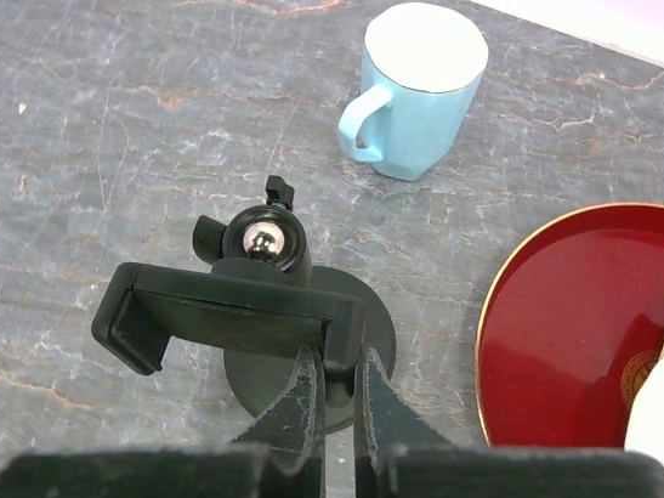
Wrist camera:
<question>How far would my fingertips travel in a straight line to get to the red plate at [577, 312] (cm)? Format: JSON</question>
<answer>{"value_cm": 27.7}</answer>
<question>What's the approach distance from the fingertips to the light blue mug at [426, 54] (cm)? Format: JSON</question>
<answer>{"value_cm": 24.1}</answer>
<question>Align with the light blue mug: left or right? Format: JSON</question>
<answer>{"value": "right"}</answer>
